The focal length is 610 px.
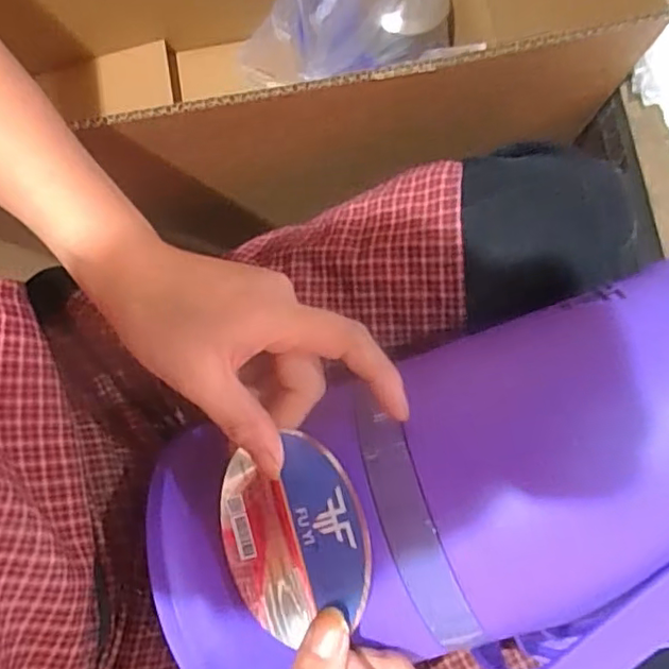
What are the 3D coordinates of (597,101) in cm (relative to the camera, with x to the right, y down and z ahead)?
(19.6, -17.4, 45.9)

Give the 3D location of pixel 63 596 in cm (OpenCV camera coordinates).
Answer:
(-11.9, 11.4, 26.9)

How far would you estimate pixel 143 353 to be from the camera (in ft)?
0.903

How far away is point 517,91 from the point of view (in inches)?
16.46

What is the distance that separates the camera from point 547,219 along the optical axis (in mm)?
329

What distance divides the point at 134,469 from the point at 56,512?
0.072 meters

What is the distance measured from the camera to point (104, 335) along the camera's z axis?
1.287ft

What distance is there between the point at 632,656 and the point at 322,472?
15.6 cm

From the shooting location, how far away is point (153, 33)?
1119mm

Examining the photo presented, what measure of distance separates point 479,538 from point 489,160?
21.9 cm

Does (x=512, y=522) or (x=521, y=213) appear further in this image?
(x=521, y=213)

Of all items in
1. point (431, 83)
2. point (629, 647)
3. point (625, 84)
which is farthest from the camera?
point (625, 84)

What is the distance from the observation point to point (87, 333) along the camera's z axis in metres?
0.394

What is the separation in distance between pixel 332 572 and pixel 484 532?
69 mm

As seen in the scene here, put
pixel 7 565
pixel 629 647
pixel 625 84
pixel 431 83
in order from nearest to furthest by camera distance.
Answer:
1. pixel 7 565
2. pixel 629 647
3. pixel 431 83
4. pixel 625 84

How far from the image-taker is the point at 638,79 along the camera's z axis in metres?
0.428

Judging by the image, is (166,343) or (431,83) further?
(431,83)

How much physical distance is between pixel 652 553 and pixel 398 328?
0.166 m

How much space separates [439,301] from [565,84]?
19.7 centimetres

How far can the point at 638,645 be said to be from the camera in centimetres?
27.2

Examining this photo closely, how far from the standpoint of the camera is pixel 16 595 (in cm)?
25.2

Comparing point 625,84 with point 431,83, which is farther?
point 625,84

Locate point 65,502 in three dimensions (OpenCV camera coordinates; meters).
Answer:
(-0.129, 0.080, 0.294)
